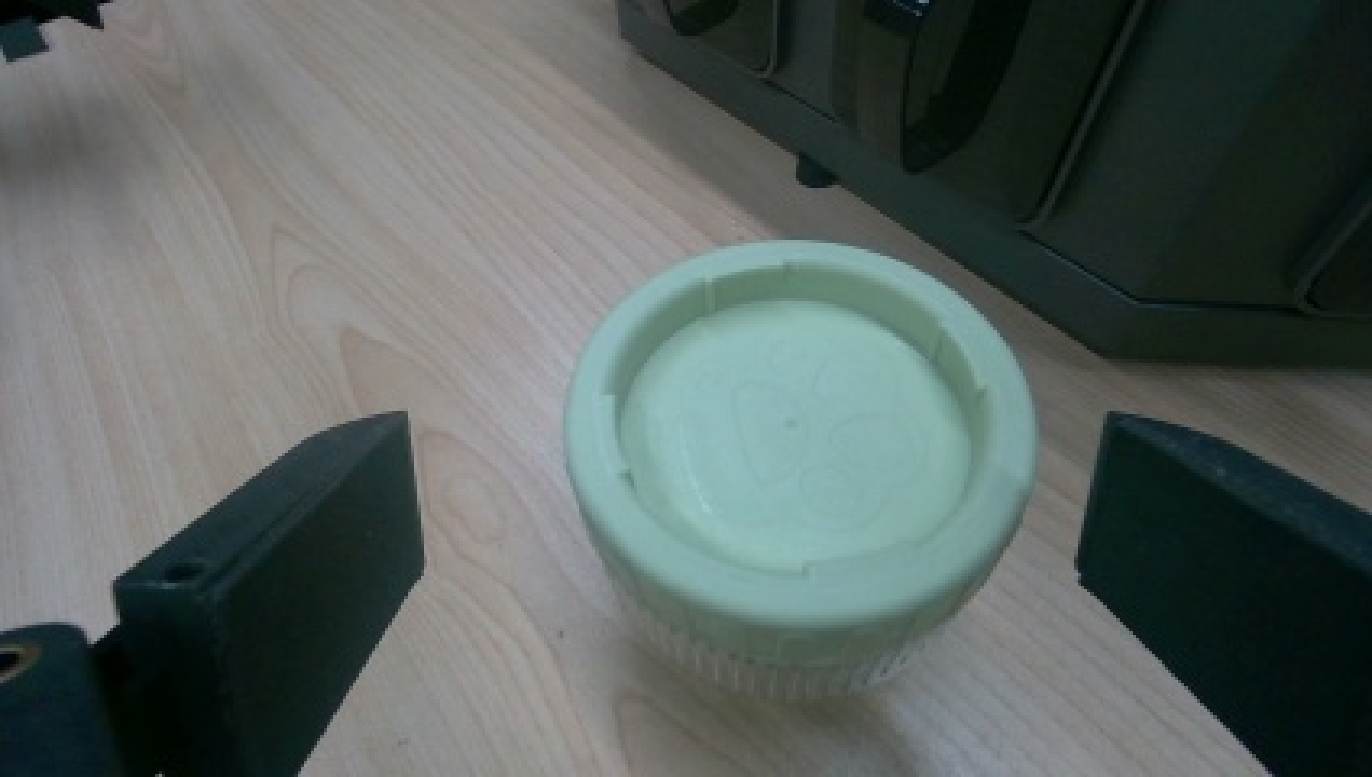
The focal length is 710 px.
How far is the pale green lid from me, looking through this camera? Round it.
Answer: 5 in
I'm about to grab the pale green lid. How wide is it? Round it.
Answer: 3 in
